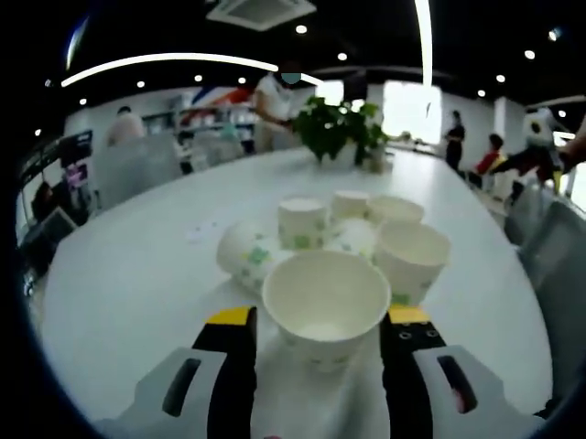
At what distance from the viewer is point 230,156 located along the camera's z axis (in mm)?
2311

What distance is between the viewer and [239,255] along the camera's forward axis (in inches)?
7.24

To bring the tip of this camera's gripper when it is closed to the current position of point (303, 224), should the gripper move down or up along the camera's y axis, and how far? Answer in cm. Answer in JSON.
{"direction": "up", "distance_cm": 5.1}

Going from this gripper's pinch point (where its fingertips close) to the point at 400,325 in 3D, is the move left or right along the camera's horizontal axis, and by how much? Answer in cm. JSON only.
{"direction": "right", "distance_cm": 4.6}

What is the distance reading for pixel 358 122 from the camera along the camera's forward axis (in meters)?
0.616

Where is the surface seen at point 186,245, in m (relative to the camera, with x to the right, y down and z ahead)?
(-0.218, 0.036, 0.290)

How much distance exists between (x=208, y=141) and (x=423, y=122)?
469.1cm

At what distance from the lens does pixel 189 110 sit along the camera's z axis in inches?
135.72

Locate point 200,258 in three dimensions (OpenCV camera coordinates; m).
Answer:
(-0.170, 0.051, 0.261)

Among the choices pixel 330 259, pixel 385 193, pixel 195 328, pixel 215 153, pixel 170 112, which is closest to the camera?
pixel 330 259

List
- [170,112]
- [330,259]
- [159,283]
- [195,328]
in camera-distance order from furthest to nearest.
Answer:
[170,112], [159,283], [195,328], [330,259]

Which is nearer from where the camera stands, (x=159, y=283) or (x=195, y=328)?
(x=195, y=328)

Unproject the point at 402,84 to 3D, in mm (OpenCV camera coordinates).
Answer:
(2337, -3600, 3637)

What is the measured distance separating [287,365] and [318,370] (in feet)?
0.086

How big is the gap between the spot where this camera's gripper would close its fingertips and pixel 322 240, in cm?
9.7

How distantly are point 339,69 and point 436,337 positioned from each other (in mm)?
5389

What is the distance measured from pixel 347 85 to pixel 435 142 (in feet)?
11.035

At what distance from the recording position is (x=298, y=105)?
16.752 ft

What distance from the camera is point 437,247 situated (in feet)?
0.484

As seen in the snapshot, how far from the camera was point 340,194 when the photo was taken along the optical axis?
0.244m

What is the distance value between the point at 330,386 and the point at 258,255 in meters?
0.136

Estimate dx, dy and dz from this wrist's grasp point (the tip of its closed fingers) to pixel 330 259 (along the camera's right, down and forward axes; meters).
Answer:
(0.015, -0.028, 0.001)

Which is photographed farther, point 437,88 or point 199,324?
point 437,88

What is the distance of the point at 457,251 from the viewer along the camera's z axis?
272 mm

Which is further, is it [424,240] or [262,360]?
[424,240]

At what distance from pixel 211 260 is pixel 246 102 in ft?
18.847

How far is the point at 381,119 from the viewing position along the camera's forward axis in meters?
4.329
